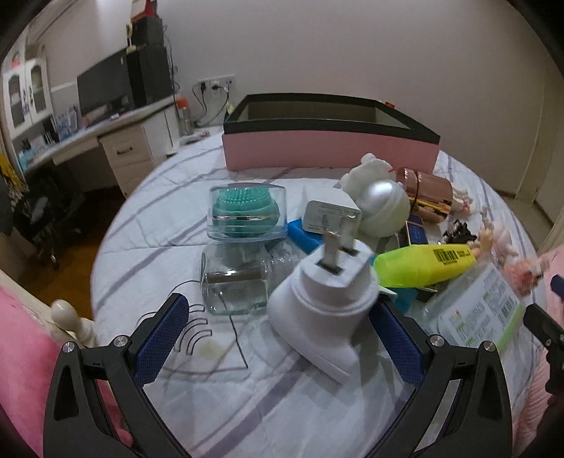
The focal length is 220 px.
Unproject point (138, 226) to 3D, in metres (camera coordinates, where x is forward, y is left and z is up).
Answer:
(0.172, 0.128, 0.005)

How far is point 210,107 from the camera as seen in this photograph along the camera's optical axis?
1.188 m

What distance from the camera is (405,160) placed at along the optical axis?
22.4cm

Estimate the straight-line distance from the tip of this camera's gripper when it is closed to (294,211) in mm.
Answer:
72

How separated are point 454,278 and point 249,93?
1402 mm

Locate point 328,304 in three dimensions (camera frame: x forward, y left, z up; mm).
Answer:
(72, -18, -26)

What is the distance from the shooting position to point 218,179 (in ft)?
0.740

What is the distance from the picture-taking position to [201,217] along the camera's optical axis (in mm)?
179

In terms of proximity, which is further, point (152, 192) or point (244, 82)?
point (244, 82)

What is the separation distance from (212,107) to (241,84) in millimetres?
241

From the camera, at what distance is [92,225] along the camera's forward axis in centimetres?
129.2

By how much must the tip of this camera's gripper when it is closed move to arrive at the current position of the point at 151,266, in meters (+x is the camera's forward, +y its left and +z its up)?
(0.009, 0.092, 0.009)

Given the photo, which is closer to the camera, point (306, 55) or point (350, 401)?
point (350, 401)

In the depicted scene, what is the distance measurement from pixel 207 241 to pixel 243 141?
12.0 centimetres

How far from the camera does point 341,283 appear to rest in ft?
0.225

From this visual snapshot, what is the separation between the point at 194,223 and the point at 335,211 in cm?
11.5

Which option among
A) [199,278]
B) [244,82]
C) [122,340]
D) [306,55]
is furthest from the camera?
[244,82]

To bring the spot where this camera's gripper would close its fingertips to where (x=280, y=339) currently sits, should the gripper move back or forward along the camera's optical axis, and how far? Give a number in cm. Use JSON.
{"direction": "back", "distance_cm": 2.7}

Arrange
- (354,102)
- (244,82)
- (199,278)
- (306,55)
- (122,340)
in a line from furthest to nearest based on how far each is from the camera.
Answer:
(244,82) → (306,55) → (354,102) → (199,278) → (122,340)

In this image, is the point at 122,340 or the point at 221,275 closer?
the point at 122,340

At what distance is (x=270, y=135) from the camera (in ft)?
0.695

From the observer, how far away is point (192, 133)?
119.3cm

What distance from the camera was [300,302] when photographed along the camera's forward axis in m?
0.076

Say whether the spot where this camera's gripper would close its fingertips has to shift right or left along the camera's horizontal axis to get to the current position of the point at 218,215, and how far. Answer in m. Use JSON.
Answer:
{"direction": "left", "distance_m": 0.031}

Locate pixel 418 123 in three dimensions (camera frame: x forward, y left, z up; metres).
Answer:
(0.230, -0.201, 0.153)

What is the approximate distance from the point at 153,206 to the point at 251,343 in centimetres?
16.6

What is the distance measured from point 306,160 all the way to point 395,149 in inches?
4.33
